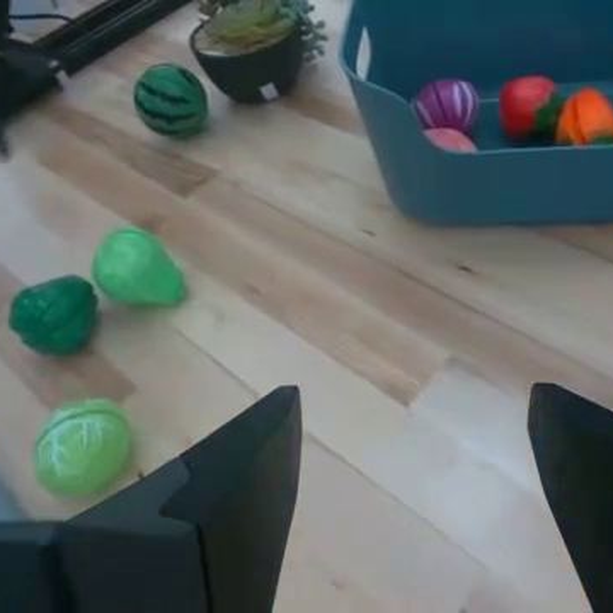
Operator: Which side edge of the image, left or right, would the dark green broccoli-like toy reach first if pushed sideways along the shortest route out?
Robot: Left
Operator: To get farther from the dark green broccoli-like toy, which way should the gripper slide sideways in the camera's view, left or right?
Robot: Right
